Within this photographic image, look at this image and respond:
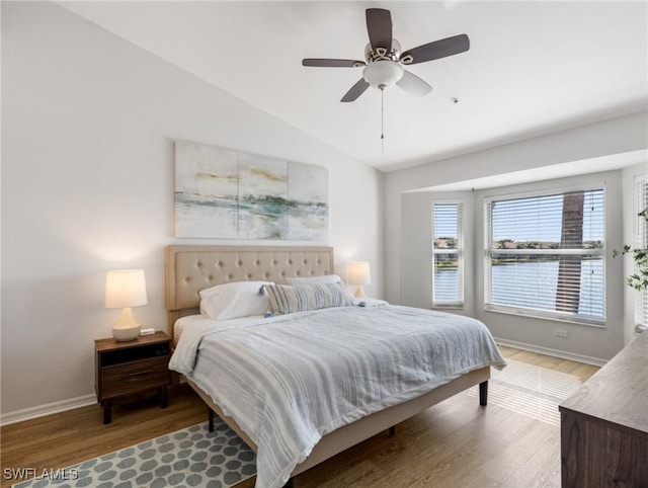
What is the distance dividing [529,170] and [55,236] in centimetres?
457

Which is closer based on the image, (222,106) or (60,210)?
(60,210)

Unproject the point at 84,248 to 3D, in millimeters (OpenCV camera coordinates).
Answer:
(-2020, 38, 2857)

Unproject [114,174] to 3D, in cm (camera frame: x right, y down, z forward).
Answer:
(-185, -61, 300)

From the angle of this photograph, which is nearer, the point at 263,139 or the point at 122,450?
the point at 122,450

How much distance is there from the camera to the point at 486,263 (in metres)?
4.91

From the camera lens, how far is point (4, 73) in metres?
2.56

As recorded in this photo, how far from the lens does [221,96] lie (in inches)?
141

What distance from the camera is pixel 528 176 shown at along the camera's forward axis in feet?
13.1

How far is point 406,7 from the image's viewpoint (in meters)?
2.26

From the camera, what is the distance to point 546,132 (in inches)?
136

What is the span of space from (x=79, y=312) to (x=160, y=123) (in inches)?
72.3

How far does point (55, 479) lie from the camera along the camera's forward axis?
1956mm

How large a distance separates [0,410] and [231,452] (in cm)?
185

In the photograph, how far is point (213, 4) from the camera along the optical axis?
8.39 feet

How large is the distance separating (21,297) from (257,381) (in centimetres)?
219

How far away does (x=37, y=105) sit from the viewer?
2.68 metres

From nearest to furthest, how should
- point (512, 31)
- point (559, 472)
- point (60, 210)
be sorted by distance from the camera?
1. point (559, 472)
2. point (512, 31)
3. point (60, 210)

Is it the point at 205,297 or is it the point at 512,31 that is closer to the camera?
the point at 512,31

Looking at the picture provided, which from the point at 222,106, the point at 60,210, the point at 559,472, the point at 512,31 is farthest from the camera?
the point at 222,106

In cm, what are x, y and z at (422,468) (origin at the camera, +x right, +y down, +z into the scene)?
(59, 134, 203)

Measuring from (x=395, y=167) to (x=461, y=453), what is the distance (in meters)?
3.75

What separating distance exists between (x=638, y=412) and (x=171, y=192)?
3.48m
